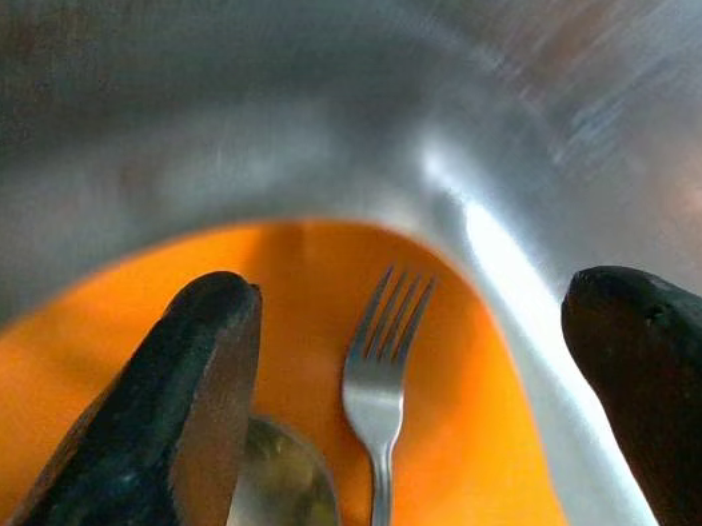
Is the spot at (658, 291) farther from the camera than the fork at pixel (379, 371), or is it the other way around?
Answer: fork at pixel (379, 371)
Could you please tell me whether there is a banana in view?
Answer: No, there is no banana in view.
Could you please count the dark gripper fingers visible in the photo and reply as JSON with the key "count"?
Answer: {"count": 2}
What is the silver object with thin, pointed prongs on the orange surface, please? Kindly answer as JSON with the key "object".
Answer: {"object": "fork"}
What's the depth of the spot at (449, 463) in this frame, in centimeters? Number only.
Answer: 18.5
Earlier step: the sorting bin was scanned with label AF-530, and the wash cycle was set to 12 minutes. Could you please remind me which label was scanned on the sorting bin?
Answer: Label AF-530
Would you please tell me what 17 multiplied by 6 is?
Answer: 17 multiplied by 6 is 102.
